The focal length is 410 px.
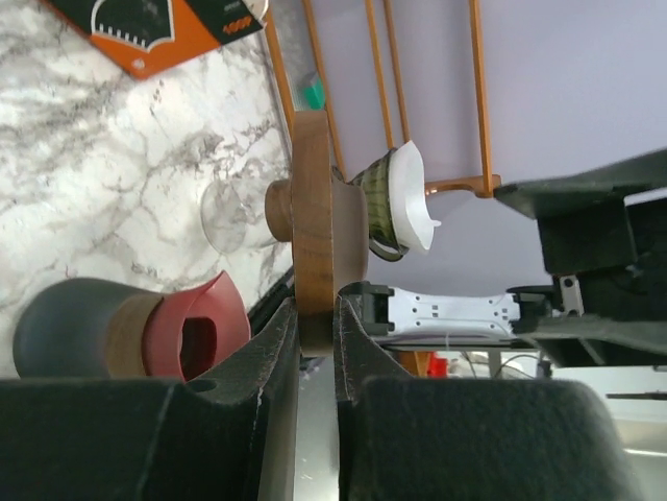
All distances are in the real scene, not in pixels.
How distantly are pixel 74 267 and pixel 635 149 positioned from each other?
0.760 metres

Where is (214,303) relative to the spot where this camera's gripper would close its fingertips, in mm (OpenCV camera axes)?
(-79, 14, 135)

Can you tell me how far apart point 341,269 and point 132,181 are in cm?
28.6

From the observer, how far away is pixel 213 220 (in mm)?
464

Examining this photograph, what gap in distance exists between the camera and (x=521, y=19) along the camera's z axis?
0.600 metres

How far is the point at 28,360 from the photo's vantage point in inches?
10.26

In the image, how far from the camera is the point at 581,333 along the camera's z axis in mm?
198

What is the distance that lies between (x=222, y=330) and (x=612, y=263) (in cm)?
25.7

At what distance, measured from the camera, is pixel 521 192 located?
0.212 metres

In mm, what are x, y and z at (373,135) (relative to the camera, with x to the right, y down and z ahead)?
(68, -225, 763)

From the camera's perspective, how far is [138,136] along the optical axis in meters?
0.371

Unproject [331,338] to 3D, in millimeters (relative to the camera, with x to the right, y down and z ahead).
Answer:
(-1, 21, 102)

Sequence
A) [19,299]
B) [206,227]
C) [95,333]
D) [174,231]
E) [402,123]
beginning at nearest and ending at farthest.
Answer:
[95,333], [19,299], [174,231], [206,227], [402,123]

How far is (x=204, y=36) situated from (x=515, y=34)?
0.496m

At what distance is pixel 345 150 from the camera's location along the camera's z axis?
2.611ft

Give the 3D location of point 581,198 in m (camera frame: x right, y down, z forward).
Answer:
(0.135, -0.031, 0.225)

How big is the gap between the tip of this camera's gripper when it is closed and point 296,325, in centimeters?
3.5

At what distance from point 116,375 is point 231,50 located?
431 millimetres

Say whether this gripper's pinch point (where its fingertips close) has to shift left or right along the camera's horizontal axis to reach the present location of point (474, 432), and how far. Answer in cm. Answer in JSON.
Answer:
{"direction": "right", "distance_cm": 1.7}

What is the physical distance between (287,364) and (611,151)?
737mm

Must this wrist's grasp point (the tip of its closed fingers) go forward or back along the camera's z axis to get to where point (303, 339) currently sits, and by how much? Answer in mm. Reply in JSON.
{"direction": "back", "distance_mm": 45}

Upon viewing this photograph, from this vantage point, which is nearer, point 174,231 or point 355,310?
point 174,231

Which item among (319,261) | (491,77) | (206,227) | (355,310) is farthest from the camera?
(491,77)

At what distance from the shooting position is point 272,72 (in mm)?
613

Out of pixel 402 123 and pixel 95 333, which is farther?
pixel 402 123

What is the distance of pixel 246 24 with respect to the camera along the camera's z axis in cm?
31.8

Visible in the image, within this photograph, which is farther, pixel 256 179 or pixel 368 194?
pixel 256 179
